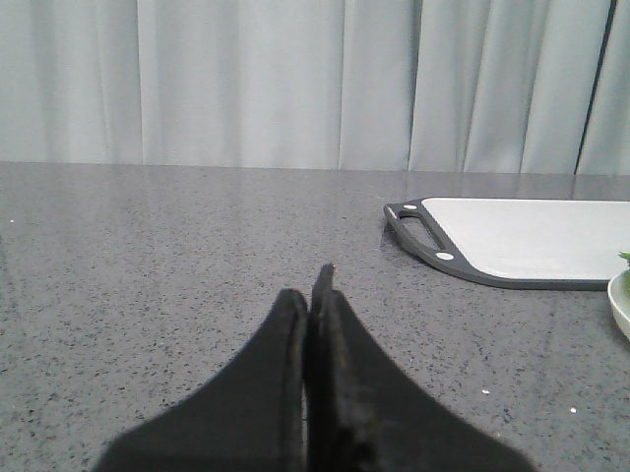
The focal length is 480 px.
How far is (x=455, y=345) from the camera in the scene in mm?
308

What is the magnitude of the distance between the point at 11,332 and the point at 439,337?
27.4 cm

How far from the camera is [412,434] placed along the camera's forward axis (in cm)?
6.2

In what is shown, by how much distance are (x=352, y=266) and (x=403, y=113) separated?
0.419 m

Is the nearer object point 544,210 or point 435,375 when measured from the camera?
point 435,375

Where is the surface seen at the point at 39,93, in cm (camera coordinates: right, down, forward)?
(-41.9, -18.3, 73.9)

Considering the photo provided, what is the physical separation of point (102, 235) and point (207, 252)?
0.383ft

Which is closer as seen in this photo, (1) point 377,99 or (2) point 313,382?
(2) point 313,382

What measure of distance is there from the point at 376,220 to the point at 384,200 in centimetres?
8.7

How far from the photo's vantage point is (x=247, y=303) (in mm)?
353

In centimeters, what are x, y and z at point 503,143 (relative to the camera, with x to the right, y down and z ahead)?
(30.8, -11.7, 79.6)

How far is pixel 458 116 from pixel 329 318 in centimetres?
72.4

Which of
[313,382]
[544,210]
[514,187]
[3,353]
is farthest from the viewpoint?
[514,187]

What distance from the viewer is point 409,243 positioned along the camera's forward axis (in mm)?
442

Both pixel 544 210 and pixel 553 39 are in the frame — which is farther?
pixel 553 39

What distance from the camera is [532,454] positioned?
22.5cm

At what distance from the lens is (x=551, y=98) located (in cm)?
76.8

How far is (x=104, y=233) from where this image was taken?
1.576 ft

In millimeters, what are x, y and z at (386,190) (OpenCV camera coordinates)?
(99, -33, 674)

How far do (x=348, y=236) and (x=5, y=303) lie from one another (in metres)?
0.295

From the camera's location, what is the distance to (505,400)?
260mm

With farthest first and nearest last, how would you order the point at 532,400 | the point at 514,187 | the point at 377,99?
1. the point at 377,99
2. the point at 514,187
3. the point at 532,400

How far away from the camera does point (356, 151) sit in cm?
78.5
